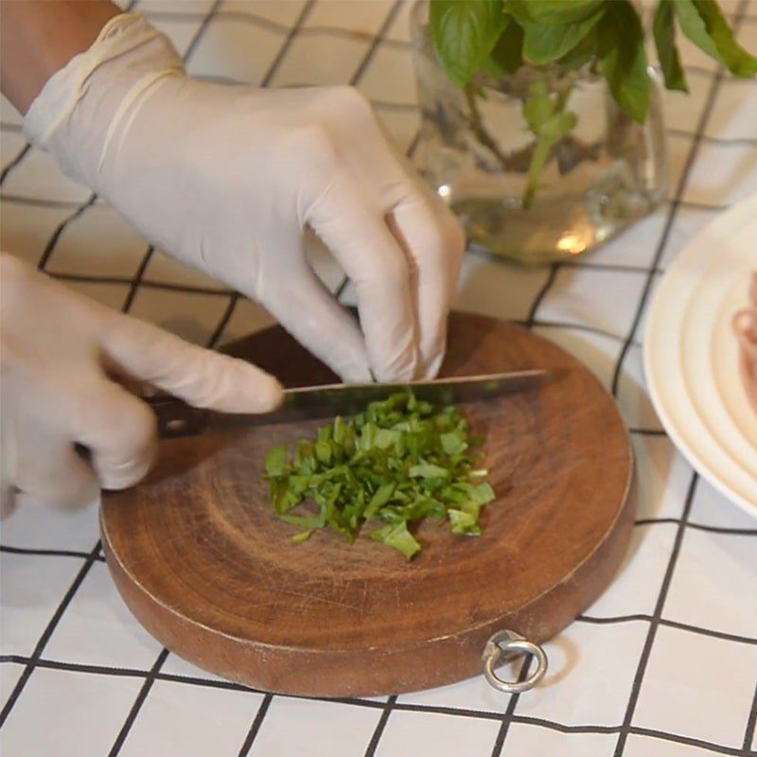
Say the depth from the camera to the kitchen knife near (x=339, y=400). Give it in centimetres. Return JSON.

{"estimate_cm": 76.4}

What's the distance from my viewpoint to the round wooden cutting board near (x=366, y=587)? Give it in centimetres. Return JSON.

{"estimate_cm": 70.1}

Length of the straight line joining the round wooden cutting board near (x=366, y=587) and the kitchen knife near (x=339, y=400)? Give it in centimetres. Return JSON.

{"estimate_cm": 9.6}

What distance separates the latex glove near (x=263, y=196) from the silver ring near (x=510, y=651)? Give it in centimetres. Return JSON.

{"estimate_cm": 21.1}

